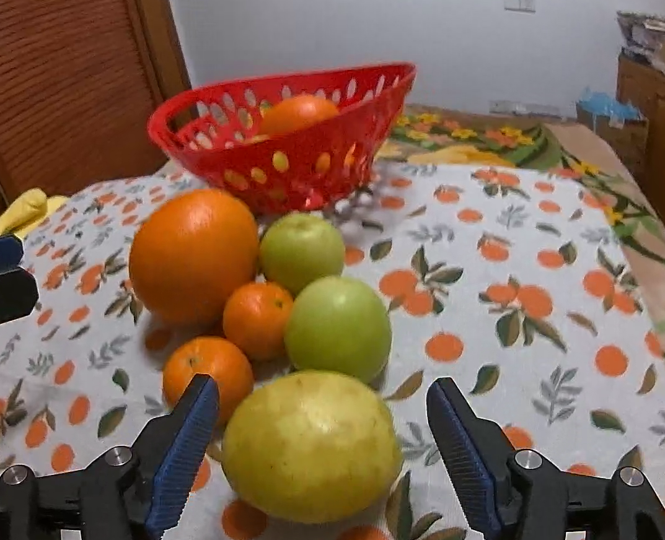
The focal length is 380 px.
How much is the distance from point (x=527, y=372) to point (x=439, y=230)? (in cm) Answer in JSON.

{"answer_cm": 13.6}

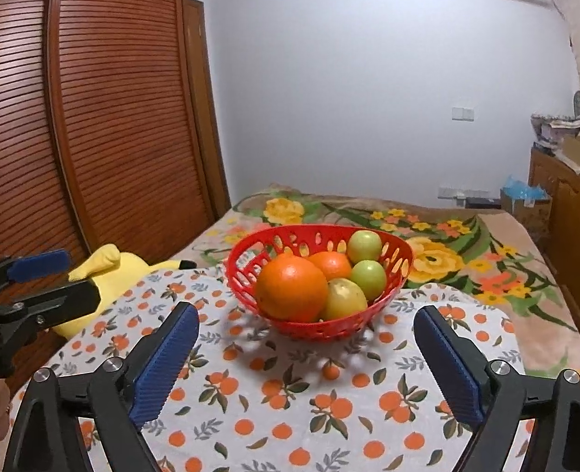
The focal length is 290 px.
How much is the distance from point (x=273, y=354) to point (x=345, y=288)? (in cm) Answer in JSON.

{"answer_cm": 13.0}

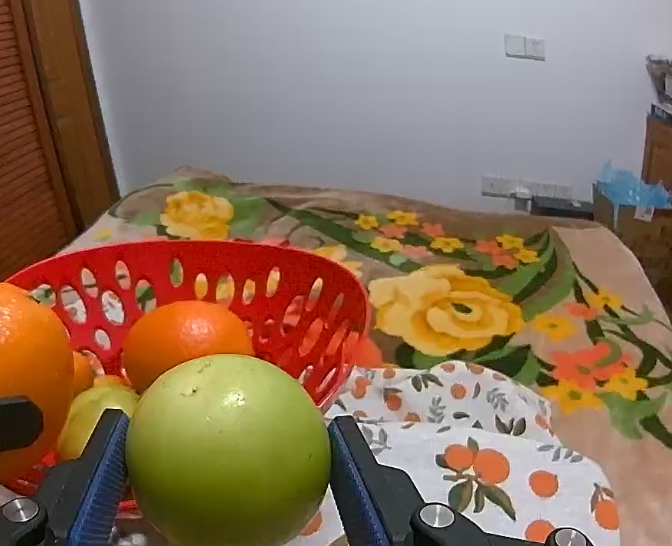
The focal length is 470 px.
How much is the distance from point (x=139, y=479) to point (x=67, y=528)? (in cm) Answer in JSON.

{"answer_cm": 3.2}

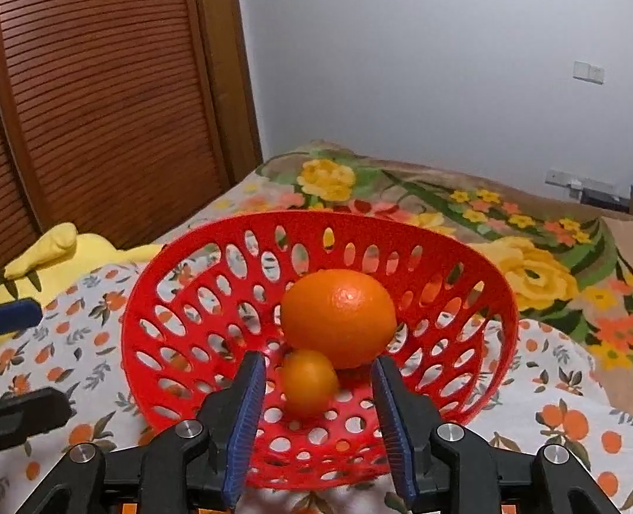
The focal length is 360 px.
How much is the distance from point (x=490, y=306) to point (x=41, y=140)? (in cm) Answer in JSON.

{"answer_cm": 97.5}

